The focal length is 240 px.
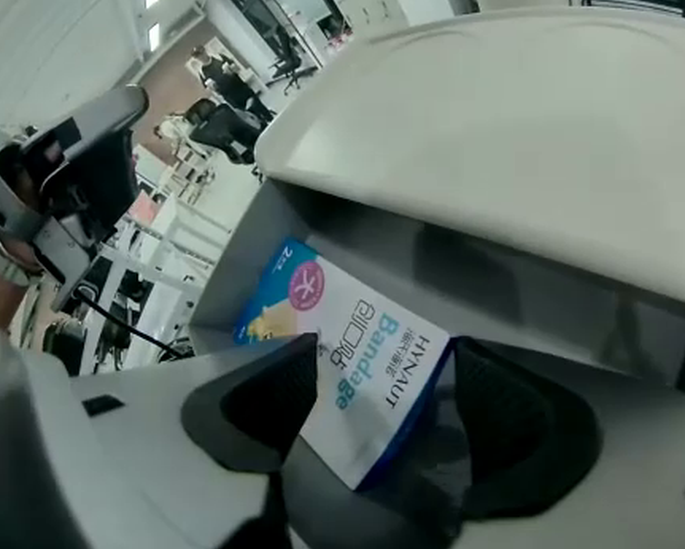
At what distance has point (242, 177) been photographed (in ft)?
10.51

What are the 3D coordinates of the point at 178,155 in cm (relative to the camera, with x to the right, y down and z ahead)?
(-379.3, -244.8, 460.6)

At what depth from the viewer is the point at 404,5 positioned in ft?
4.19

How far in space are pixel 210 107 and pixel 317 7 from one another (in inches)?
107.54

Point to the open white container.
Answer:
[545,142]

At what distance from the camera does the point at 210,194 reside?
12.272ft

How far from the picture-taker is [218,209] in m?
3.25

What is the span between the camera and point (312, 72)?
3563 mm

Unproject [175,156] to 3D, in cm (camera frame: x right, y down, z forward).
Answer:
(-388.9, -242.4, 462.8)

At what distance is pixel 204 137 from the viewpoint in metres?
1.91

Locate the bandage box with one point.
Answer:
(363, 366)

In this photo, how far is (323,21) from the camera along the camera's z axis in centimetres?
263.7

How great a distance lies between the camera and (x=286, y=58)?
322.7 centimetres
